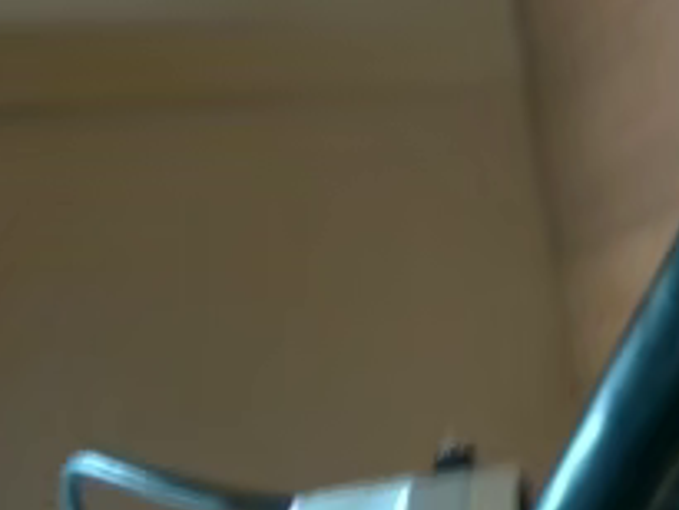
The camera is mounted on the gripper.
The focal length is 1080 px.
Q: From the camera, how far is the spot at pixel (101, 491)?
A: It's about 89.3 centimetres away.
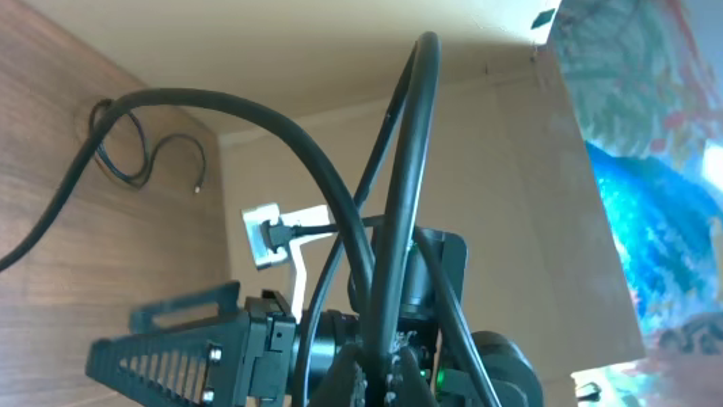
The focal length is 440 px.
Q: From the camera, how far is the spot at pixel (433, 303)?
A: It's about 29.3 centimetres away.
